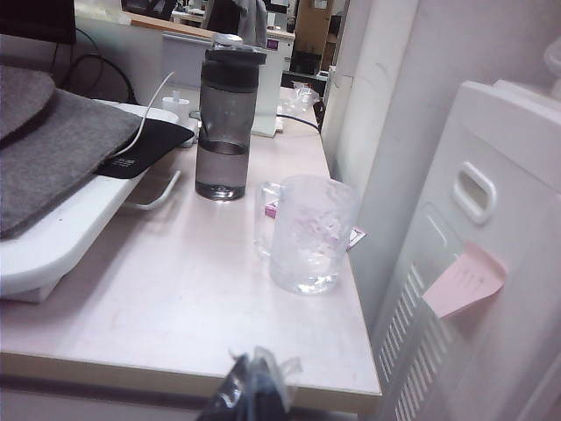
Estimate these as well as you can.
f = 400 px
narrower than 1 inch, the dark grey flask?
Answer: No
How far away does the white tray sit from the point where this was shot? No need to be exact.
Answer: 12 inches
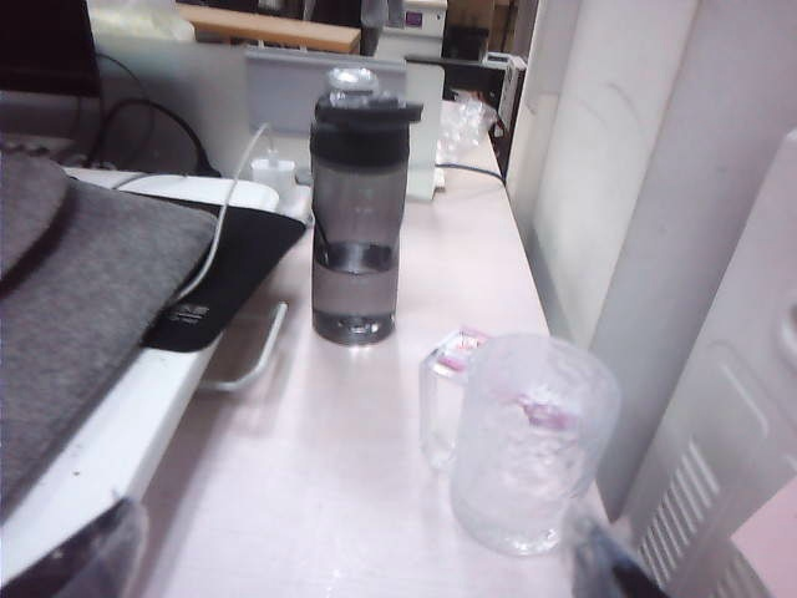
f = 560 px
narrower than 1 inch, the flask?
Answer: No
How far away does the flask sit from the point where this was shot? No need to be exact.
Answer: 16 inches
